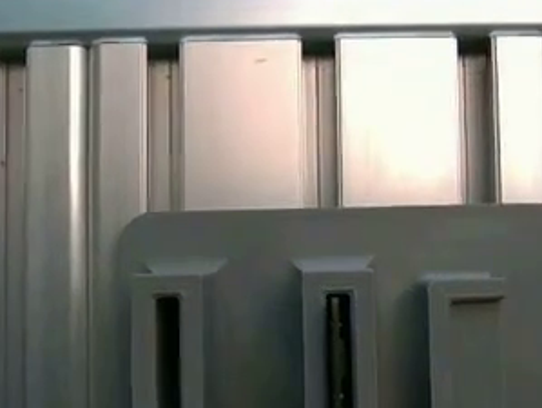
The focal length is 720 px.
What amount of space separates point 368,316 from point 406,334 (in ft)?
0.071

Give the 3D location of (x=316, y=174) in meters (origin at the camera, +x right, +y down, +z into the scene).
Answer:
(0.011, -0.007, 0.181)

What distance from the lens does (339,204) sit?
0.587 ft

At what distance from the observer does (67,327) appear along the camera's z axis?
178mm

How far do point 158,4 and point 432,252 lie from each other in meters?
0.092

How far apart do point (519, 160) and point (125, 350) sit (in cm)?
10.8

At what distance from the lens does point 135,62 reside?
0.182 m

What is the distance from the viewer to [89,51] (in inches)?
7.23

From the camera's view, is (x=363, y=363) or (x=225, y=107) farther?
(x=225, y=107)

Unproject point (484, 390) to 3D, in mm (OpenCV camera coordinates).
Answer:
(49, 43, 162)

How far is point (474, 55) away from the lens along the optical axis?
0.612 ft

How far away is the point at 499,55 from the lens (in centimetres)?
18.2

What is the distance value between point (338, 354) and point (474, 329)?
0.111ft

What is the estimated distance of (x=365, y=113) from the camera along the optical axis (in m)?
0.180

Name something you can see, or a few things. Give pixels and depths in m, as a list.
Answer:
- slotted block [361, 356]: 0.151 m

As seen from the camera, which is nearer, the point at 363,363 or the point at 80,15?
the point at 363,363

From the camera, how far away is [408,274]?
0.171 m

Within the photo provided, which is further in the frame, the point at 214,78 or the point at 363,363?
the point at 214,78
